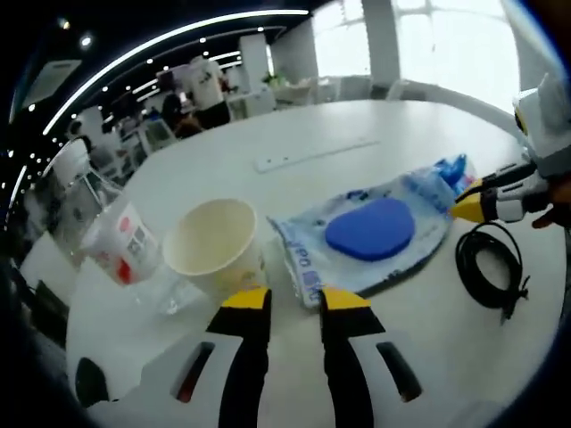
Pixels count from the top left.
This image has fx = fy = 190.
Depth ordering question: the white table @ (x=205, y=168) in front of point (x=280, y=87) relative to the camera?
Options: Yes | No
Yes

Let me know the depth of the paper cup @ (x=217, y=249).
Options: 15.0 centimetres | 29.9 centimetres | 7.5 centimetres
15.0 centimetres

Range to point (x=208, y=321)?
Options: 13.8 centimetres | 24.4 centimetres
13.8 centimetres

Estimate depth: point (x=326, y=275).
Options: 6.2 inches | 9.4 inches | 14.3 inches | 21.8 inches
6.2 inches

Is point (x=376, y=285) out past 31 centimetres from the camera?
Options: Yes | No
No

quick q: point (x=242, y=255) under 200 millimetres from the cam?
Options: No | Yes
Yes

